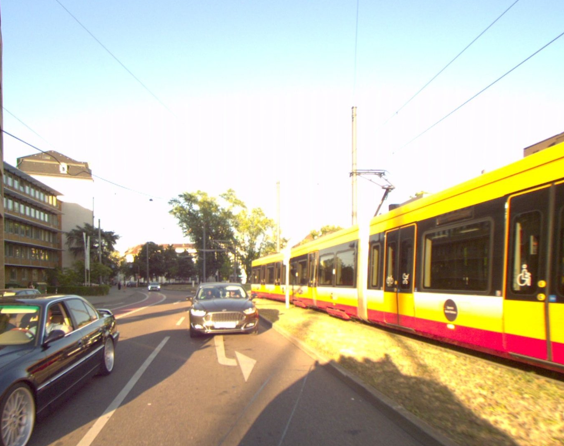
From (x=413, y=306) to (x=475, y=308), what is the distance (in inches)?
80.8

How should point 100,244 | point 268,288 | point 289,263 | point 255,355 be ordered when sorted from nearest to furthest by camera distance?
point 255,355, point 289,263, point 268,288, point 100,244

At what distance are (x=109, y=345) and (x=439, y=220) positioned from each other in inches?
264

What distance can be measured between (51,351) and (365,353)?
6.05m

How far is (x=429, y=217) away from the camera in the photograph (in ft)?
28.1

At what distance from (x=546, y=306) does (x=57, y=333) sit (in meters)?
6.57

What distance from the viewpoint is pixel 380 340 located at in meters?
9.76

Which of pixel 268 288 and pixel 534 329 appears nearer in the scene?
pixel 534 329

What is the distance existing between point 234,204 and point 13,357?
76.5 m

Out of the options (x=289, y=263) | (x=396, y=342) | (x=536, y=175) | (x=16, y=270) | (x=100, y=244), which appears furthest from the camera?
(x=100, y=244)

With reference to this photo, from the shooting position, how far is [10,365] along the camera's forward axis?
123 inches

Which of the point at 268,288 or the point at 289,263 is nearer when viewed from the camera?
the point at 289,263

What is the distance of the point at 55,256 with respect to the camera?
56.5 m

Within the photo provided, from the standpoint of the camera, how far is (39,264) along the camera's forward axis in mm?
51017

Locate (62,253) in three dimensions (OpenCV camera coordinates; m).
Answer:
(-39.08, 4.87, 61.28)

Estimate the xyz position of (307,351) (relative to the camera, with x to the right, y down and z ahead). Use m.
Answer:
(0.49, 2.62, 7.62)

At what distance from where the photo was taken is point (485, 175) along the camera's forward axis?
8326mm

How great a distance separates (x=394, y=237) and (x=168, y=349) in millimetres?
6171

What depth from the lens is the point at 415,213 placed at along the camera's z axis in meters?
9.12

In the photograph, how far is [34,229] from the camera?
50931mm

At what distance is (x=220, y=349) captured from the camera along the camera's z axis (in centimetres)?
840

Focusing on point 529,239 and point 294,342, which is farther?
point 294,342

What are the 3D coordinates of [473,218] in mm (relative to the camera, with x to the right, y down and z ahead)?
(3207, -3, 7371)
